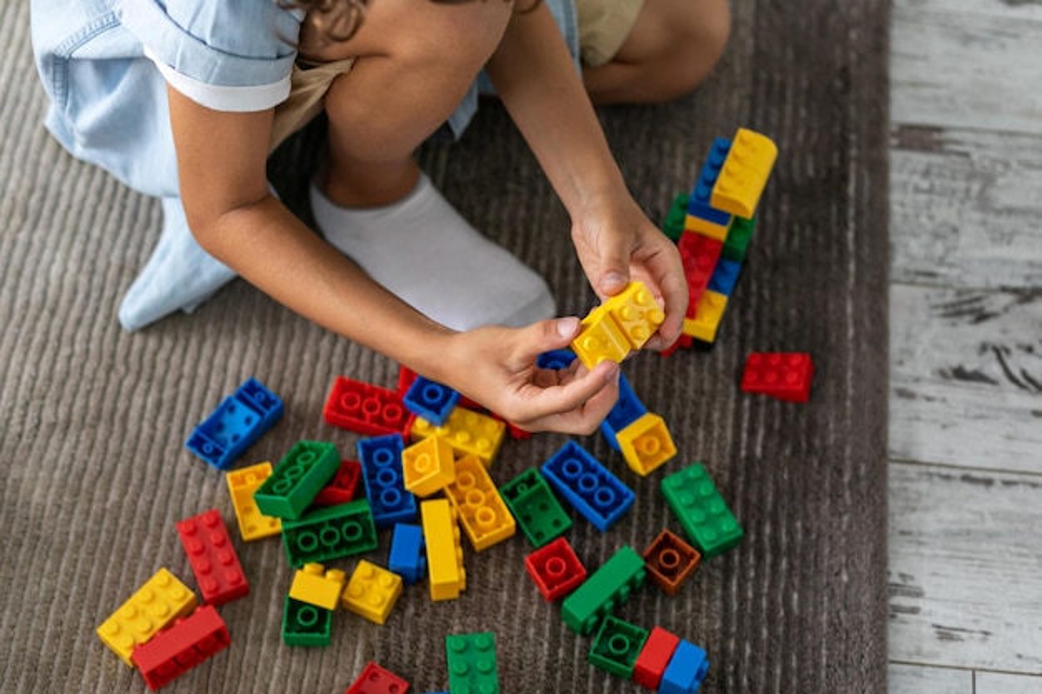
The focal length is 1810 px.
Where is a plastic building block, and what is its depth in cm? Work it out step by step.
Position in the image: (147, 613)
Opposite edges: (105, 644), (183, 584)
Span in pixels = sqrt((183 - 105)**2 + (644 - 584)**2) = 98 px
Actual span ~ 6.3 cm
Distance from the camera = focal length * actual span / span in pixels = 1810 * 6.3 / 98 = 116.4 cm
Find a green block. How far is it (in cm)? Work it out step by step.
Position in the image: (330, 533)
Opposite edges: (283, 545), (373, 523)
Span in pixels = sqrt((373 - 283)**2 + (545 - 523)**2) = 93 px
Actual span ~ 6.0 cm
Distance from the camera = focal length * actual span / span in pixels = 1810 * 6.0 / 93 = 116.8 cm
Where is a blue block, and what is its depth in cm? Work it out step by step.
Position in the image: (235, 425)
Opposite edges: (198, 456), (273, 393)
Span in pixels = sqrt((273 - 198)**2 + (456 - 393)**2) = 98 px
Actual span ~ 6.6 cm
Distance from the camera = focal length * actual span / span in pixels = 1810 * 6.6 / 98 = 121.9 cm
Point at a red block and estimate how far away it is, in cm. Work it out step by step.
Position in the image: (213, 558)
Opposite edges: (195, 516), (230, 599)
Span in pixels = sqrt((230 - 195)**2 + (599 - 516)**2) = 90 px
Actual span ~ 5.8 cm
Distance from the camera = focal length * actual span / span in pixels = 1810 * 5.8 / 90 = 116.6 cm
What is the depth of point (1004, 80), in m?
1.38
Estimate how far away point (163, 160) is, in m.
1.18
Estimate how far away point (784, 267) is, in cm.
129.9
